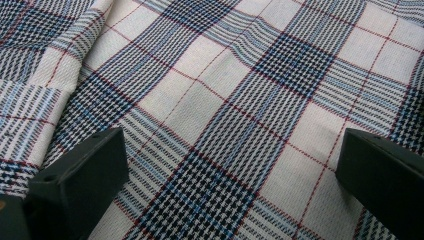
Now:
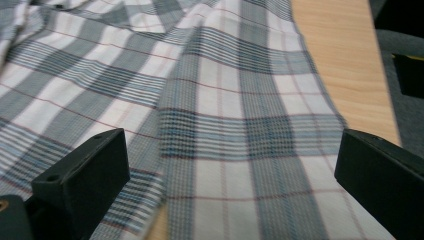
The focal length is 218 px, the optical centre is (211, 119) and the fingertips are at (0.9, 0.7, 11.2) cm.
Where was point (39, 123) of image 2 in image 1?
[187, 121]
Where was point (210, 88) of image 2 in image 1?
out of view
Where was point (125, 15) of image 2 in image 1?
out of view
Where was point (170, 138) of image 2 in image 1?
out of view
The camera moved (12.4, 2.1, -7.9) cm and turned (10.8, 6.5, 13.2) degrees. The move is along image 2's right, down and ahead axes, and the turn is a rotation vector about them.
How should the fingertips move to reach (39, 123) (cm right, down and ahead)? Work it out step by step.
In image 1: (187, 121)
Lens distortion: small
With the camera's turn undone = (187, 121) rotated by (-10.8, -6.5, -13.2) degrees = (167, 171)
Disparity in x = 167 - 39 = 128 px
Pixels from centre = 167 - 211 = -44 px
Depth = (focal length * move right - pixels from centre * move ahead) / disparity = (218 * 12.4 - (-44) * (-7.9)) / 128 = (2703.2 - 347.6) / 128 = 2355.6 / 128 = 18.4 cm
Right of the camera ≈ -14.7 cm
Down from the camera ≈ 0.3 cm
From the fingertips = (right, down, depth) - fingertips = (-14.7, 0.3, 18.4) - (0.9, 0.7, 11.2) = (-15.6, -0.4, 7.2) cm
If I closed now, would that point be between the fingertips? no
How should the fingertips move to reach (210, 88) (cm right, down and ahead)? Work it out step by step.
In image 1: out of view, so can't triangulate
Depth ≈ 18.2 cm
Right of the camera = (x - centre x) * depth / focal length = (210 - 211) * 18.2 / 218 = -0.1 cm
Down from the camera = (y - centre y) * depth / focal length = (88 - 119) * 18.2 / 218 = -2.6 cm
From the fingertips = (right, down, depth) - fingertips = (-0.1, -2.6, 18.2) - (0.9, 0.7, 11.2) = (-1.0, -3.3, 7.0) cm
If I closed now, would that point be between the fingertips? no
